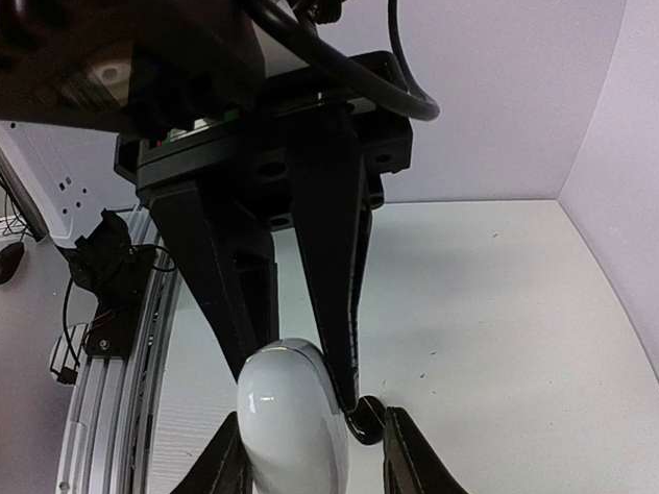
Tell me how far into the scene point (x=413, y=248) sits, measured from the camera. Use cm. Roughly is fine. 55 cm
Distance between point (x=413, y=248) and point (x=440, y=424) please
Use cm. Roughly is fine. 27 cm
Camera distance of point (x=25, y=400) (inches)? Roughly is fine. 13 in
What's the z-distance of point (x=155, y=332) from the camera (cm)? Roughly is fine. 44 cm
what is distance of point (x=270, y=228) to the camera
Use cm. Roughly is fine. 15 cm
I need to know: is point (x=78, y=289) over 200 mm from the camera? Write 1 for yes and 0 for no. 1
